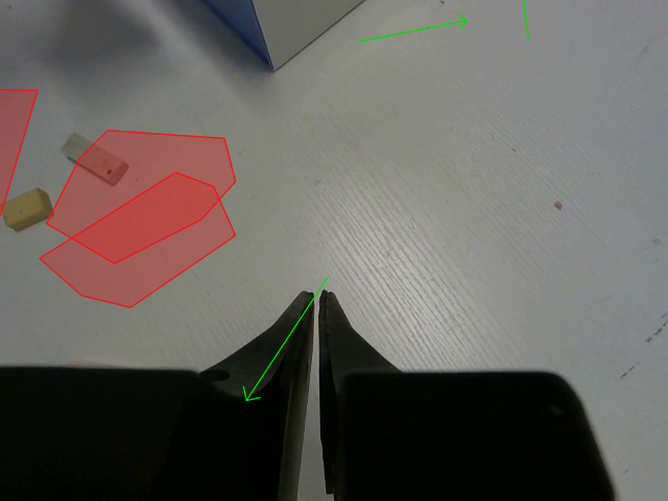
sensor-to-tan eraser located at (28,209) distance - 32.6cm.
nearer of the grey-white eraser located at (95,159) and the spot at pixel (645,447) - The spot at pixel (645,447).
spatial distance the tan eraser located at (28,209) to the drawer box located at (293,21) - 26.1cm.
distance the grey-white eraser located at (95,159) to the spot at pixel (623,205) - 42.2cm.
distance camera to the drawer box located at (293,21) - 32.1cm.
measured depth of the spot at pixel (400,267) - 30.9cm.
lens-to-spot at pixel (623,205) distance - 31.0cm.
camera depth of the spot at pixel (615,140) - 32.2cm.
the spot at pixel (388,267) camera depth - 30.9cm.
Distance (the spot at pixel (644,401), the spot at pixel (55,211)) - 47.0cm.
